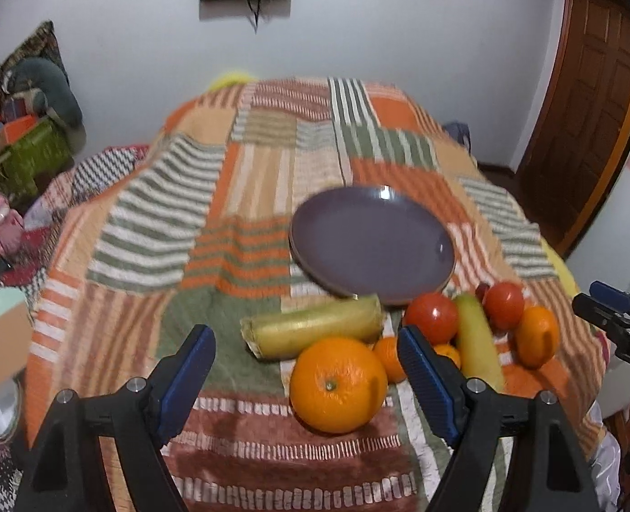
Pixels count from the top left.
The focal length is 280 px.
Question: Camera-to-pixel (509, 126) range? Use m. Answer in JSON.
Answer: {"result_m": 1.549}

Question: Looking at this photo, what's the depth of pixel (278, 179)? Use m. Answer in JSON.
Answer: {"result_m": 0.396}

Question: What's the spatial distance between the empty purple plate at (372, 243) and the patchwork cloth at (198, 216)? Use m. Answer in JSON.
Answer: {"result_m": 0.220}

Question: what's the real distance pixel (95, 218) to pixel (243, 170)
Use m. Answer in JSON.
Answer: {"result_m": 0.234}

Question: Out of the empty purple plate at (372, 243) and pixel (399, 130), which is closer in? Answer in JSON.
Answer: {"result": "empty purple plate at (372, 243)"}

